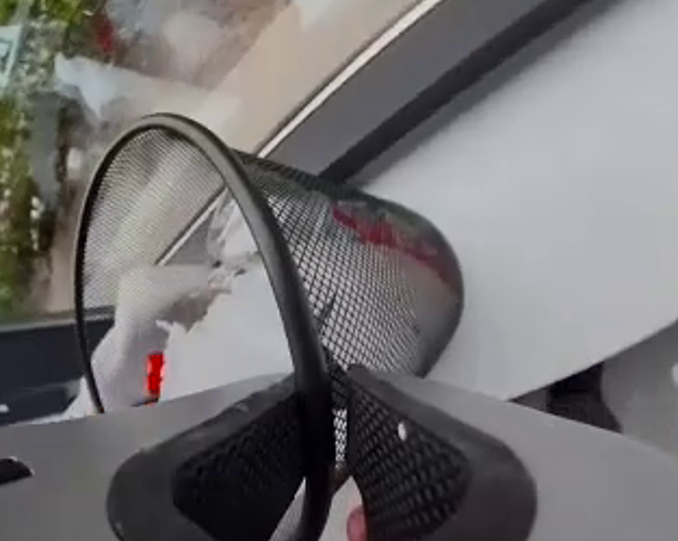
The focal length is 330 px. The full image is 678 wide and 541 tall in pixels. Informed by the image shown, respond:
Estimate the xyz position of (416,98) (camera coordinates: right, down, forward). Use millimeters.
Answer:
(74, -156, 270)

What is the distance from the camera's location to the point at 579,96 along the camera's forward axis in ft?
0.760

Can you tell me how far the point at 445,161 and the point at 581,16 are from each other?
0.205m

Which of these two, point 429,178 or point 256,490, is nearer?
point 256,490

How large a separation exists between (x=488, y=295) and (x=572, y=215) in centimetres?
10.2

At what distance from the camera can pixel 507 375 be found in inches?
10.98

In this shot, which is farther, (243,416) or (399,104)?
(399,104)

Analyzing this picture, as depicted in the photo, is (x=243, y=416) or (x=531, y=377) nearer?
(x=243, y=416)

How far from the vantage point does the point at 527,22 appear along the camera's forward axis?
21.7cm

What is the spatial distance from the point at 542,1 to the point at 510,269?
0.782 feet

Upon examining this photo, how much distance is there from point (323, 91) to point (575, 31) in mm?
266

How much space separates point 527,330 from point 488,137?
180mm

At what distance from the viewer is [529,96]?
25.6 cm

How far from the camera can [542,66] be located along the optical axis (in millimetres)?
245

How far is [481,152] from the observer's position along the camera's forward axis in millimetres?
285

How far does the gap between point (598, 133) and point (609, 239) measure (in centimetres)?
9.2

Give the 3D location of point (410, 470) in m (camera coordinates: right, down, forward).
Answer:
(0.019, 0.053, 0.081)

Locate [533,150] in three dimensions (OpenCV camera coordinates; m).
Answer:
(0.179, -0.102, 0.260)

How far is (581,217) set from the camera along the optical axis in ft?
0.794

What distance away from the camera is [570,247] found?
0.248 metres

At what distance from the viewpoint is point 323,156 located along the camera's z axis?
0.326 m
